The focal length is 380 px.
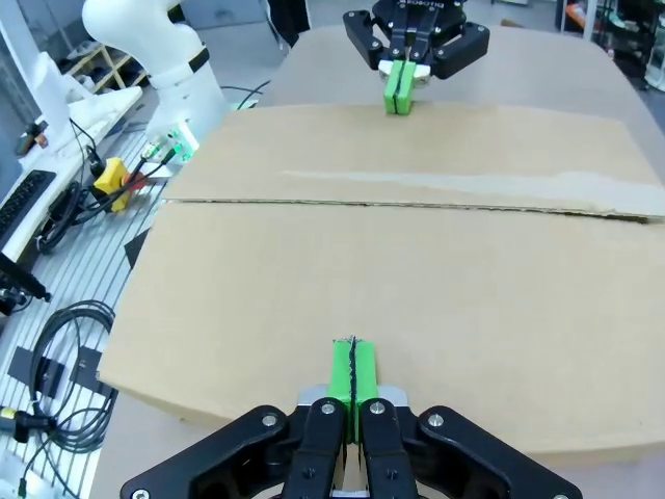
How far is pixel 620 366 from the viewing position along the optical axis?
0.127 metres

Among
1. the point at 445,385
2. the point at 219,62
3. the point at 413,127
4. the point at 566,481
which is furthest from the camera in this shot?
the point at 219,62

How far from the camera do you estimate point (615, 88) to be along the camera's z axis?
1.398 ft

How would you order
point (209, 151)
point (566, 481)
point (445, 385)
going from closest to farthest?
point (566, 481)
point (445, 385)
point (209, 151)

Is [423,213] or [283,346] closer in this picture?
[283,346]

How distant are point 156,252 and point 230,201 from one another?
2.16 inches

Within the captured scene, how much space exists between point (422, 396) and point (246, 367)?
77mm

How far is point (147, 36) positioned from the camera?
454mm

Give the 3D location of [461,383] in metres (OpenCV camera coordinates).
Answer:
(0.051, 0.051, 0.141)

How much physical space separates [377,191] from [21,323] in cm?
72.7

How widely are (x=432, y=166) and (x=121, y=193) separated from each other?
0.608 meters

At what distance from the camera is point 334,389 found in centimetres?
11.6

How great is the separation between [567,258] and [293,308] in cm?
13.6

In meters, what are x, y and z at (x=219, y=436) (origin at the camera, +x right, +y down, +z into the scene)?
(-0.031, 0.048, 0.091)

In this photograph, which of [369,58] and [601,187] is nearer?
[601,187]

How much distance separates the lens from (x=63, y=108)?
24.20 inches

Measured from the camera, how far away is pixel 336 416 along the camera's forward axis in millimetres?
100

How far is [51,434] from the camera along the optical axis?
1.299 ft

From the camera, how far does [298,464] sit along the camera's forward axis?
8.2 cm

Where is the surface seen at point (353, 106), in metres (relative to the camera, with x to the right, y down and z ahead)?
(0.015, -0.118, 0.279)

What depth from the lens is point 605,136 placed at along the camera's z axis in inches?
8.63

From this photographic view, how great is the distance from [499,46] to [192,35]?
20.34 inches
